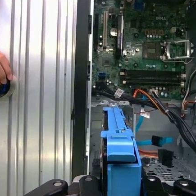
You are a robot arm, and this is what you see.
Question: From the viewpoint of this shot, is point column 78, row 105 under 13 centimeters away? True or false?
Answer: false

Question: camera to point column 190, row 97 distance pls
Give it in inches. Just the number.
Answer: 17.1

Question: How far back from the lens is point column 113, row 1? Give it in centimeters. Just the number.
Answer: 44.2

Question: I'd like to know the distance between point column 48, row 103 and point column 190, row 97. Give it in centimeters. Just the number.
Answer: 35.6

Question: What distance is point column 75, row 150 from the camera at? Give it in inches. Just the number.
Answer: 11.1

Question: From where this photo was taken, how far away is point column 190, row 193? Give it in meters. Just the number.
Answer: 0.101

